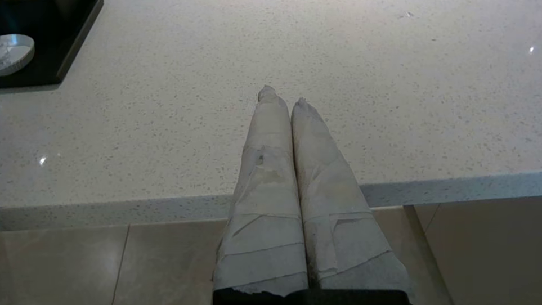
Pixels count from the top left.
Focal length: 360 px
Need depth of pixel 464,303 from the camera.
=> 103 centimetres
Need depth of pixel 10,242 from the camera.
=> 122 centimetres
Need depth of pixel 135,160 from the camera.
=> 37 centimetres
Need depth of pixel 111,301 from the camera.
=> 110 centimetres
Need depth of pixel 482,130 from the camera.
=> 39 centimetres
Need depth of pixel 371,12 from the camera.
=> 55 centimetres
